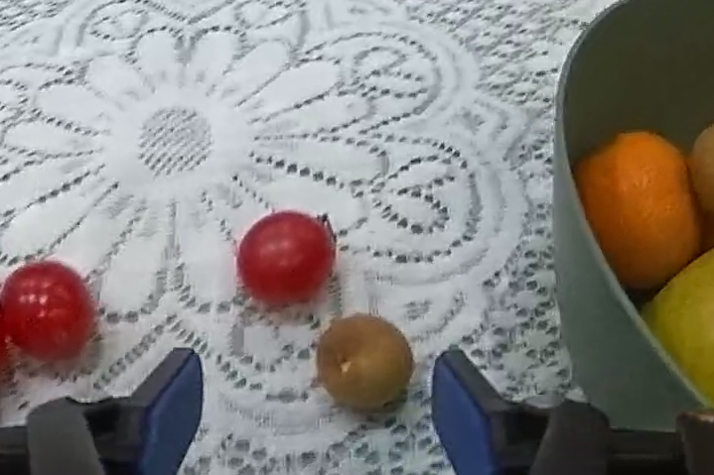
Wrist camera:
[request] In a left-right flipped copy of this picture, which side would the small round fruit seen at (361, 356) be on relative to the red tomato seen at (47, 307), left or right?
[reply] Left.
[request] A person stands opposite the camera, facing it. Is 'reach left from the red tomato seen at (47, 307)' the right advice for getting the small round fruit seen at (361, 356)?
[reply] Yes.
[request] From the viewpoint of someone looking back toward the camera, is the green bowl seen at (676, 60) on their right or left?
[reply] Left.
